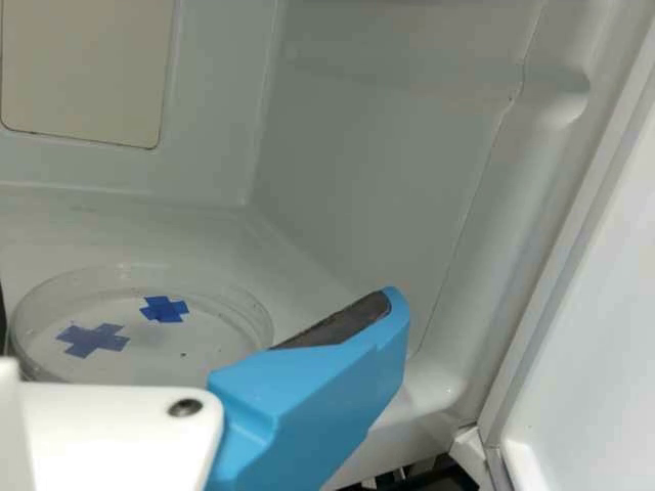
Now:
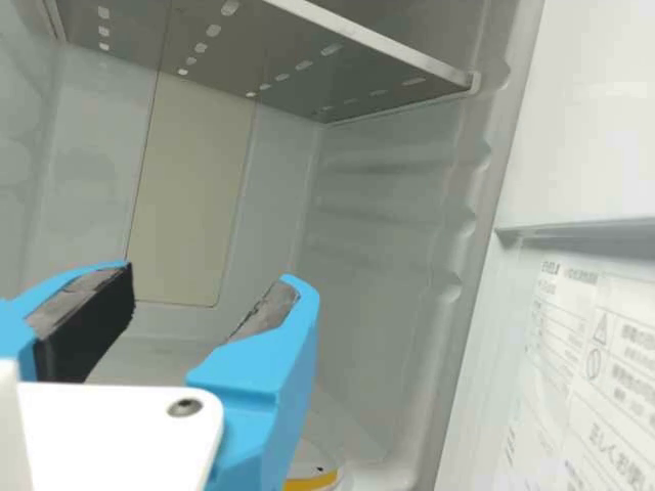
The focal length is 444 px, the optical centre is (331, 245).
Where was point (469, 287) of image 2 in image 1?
[604, 96]
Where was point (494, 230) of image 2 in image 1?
out of view
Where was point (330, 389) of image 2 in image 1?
[323, 262]
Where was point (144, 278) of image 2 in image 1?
[41, 99]
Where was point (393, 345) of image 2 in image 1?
[435, 201]
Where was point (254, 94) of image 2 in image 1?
out of view
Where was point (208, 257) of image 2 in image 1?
[138, 72]
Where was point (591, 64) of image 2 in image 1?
out of view
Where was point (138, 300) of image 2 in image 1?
[36, 132]
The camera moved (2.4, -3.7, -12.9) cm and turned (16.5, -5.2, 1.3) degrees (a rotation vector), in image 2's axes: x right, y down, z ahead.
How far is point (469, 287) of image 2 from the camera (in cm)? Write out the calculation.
Match in image 1: (604, 96)
Lens distortion: small
Without the rotation = (604, 96) rotated by (-16.5, 5.2, -1.3) degrees = (643, 218)
Disparity in x = 643 - 469 = 174 px
Pixels from centre = 643 - 331 = 312 px
Depth = (focal length × move right - pixels from centre × move ahead) / disparity = (444 × 2.4 - 312 × (-12.9)) / 174 = (1065.6 - (-4024.8)) / 174 = 5090.4 / 174 = 29.3 cm
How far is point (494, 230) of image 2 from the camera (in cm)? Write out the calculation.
Match in image 1: out of view, so can't triangulate
Estimated depth ≈ 26.3 cm
